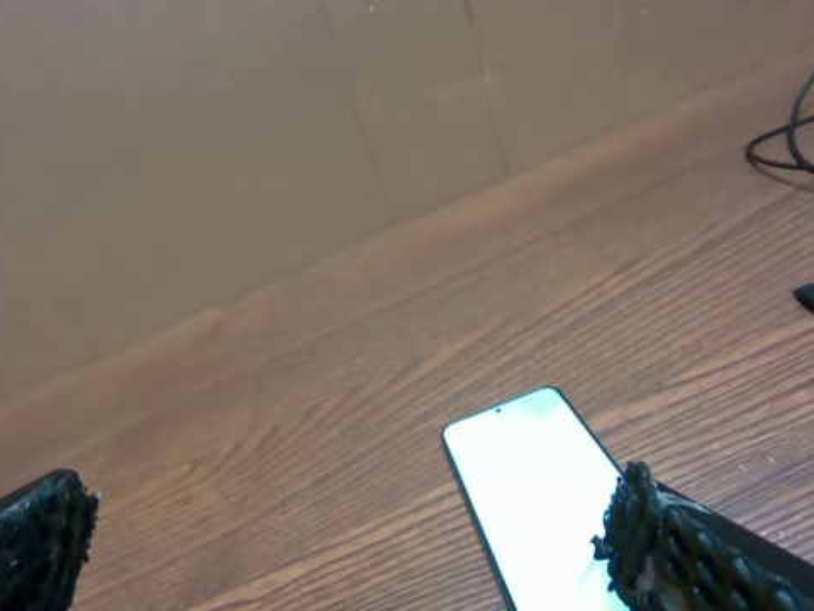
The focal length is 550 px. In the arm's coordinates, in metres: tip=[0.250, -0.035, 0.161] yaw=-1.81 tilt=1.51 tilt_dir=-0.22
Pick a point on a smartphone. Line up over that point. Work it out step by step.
Smartphone: pixel (535, 467)
Where the gripper would land: below the picture
Error right in the picture: about 0.045 m
Error up in the picture: about 0.147 m
Picture right, in the arm's axes = (cos(yaw), sin(yaw)) = (cos(-1.81), sin(-1.81)) = (-0.237, -0.972)
Picture up, in the arm's axes = (-sin(yaw), cos(yaw)) = (0.972, -0.237)
Move = error right * picture right + error up * picture up = 0.045 * (-0.237, -0.972) + 0.147 * (0.972, -0.237) = (0.132, -0.079) m
New position = tip + move = (0.250, -0.035) + (0.132, -0.079) = (0.382, -0.114) m
Distance to move = sqrt(0.132^2 + (-0.079)^2) = 0.154 m
Lined up to begin with (within 0.02 m)? 0.154 >= 0.02, so no
